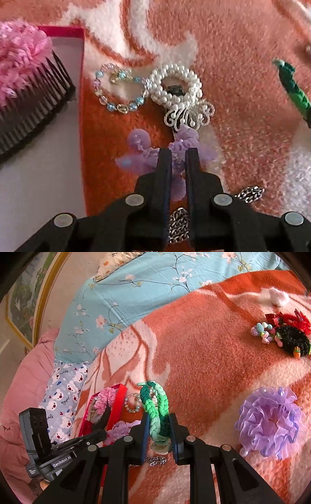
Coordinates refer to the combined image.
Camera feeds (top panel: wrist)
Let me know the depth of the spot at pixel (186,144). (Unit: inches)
5.5 inches.
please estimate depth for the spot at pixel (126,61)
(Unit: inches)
That's 10.2 inches.
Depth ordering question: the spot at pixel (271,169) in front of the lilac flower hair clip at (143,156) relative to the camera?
no
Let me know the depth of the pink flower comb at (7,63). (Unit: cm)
Estimated at 16.7 centimetres.
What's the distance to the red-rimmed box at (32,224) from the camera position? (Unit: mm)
About 149 millimetres.
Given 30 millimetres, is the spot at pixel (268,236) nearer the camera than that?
no
